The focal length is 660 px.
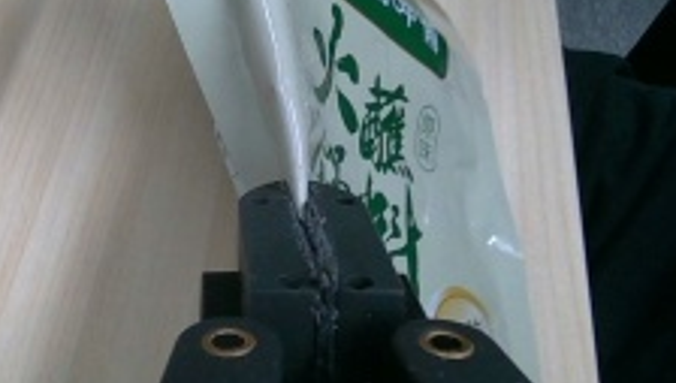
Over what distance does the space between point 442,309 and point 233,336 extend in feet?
0.285

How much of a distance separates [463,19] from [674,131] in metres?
0.162

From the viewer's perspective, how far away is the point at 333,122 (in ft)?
0.425

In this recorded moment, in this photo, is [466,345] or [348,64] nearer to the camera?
[466,345]

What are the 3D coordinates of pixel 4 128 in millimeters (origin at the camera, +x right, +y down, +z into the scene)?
(-83, -16, 153)

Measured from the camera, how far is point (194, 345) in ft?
0.228

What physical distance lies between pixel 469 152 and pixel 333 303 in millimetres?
105

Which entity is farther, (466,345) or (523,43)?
(523,43)

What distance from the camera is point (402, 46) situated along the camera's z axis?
15.8cm

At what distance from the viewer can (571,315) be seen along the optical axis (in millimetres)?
187

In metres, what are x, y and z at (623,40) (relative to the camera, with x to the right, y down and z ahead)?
(0.535, -0.287, 1.342)

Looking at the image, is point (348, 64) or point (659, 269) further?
point (659, 269)

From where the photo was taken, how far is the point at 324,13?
12.9 cm

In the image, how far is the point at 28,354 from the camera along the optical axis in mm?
132

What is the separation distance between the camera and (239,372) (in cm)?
6.6

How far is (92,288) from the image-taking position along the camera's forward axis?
14.3cm

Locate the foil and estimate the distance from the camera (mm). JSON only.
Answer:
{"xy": [309, 107], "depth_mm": 115}

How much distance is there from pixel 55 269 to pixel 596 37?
133.3cm
